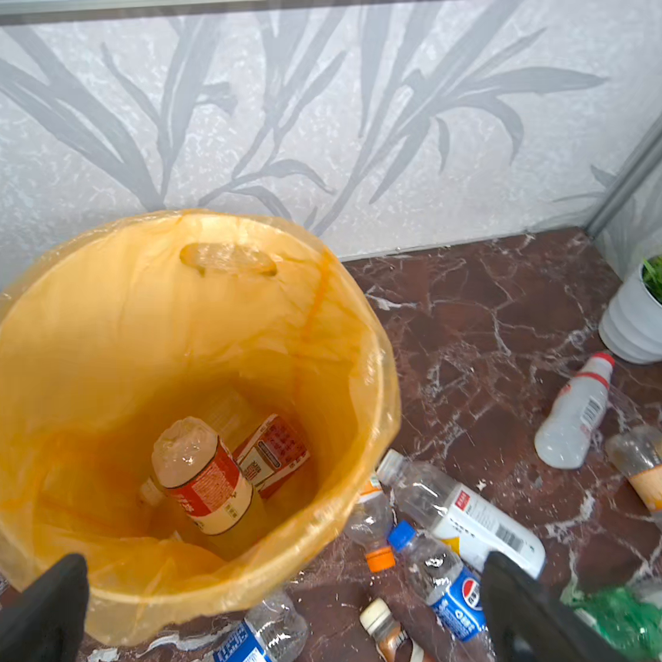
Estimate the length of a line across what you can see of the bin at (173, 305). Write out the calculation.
Real size: about 26.2 cm
Opposite edges: (52, 251), (287, 580)
Apparent size = sqrt((287 - 52)^2 + (580 - 251)^2) = 404 px
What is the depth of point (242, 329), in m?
0.429
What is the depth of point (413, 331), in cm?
63.9
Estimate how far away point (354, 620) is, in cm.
44.3
